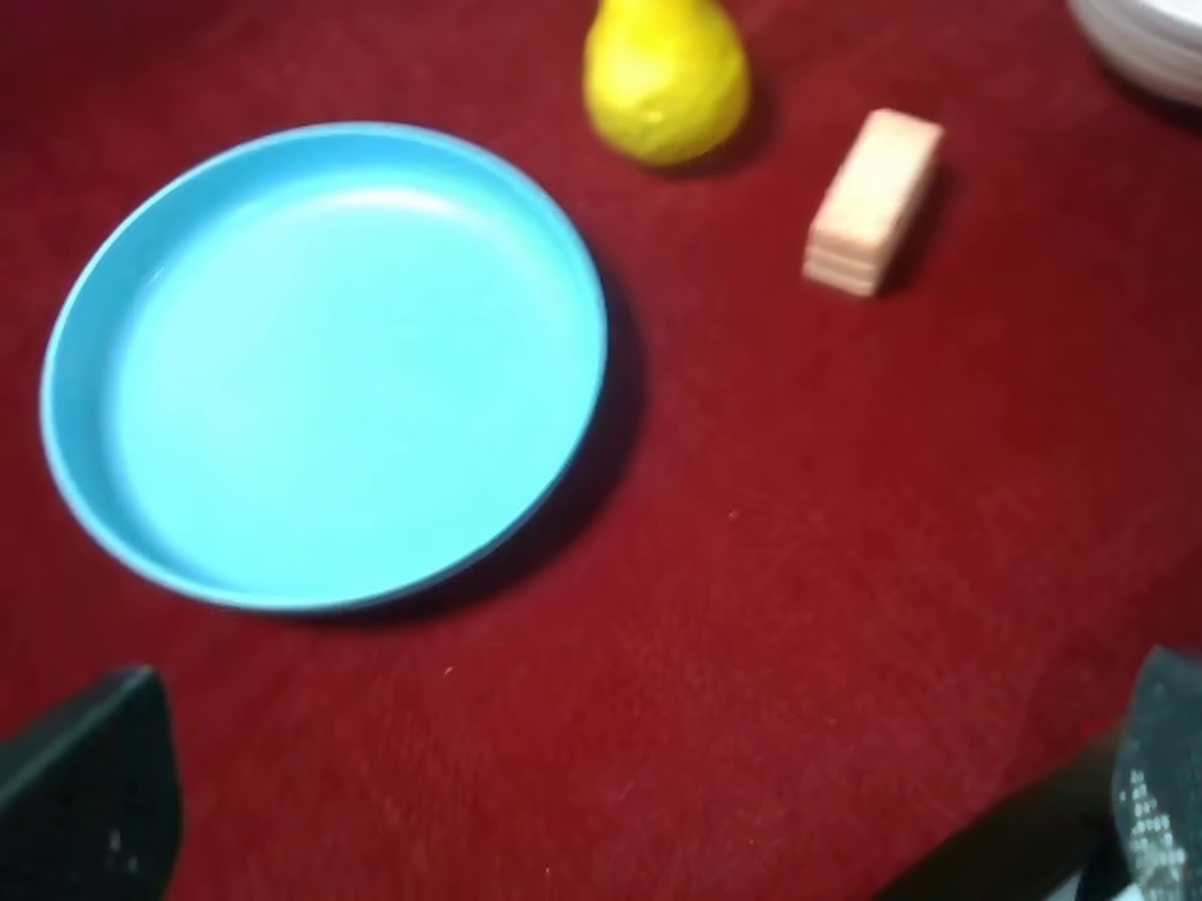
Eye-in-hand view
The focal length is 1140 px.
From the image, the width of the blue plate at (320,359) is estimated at 21.1 cm.
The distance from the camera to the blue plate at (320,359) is 46.1 cm.
